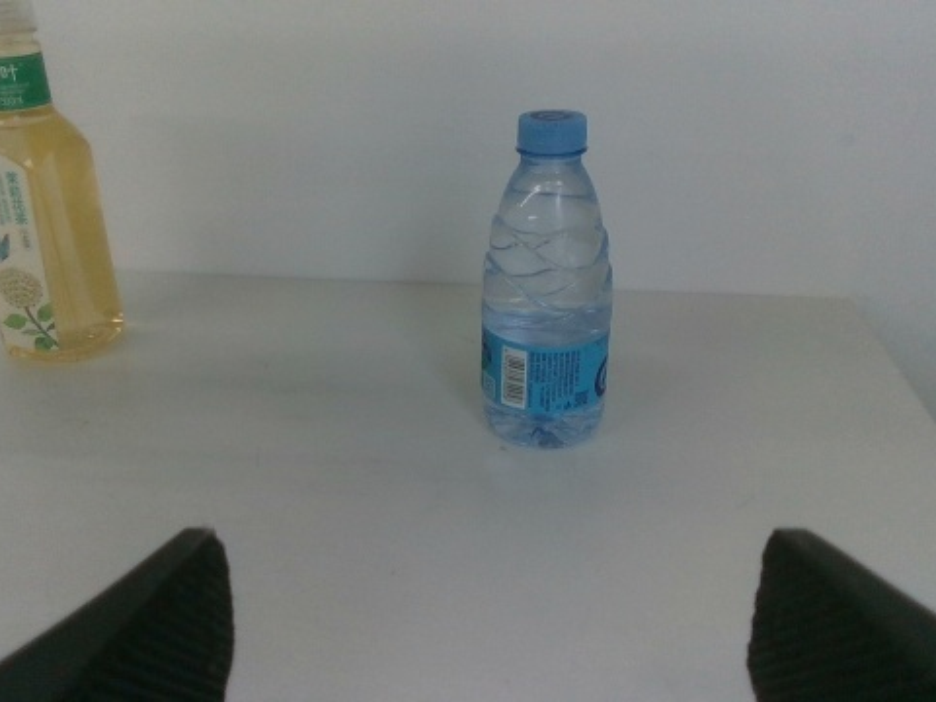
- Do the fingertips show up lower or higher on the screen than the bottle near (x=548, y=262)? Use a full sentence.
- The fingertips are lower in the image.
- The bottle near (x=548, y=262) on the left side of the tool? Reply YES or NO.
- NO.
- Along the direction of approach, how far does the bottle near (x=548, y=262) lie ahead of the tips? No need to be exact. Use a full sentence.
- Along the gripper's pointing direction, the bottle near (x=548, y=262) lies ahead of the fingertips by 296 millimetres.
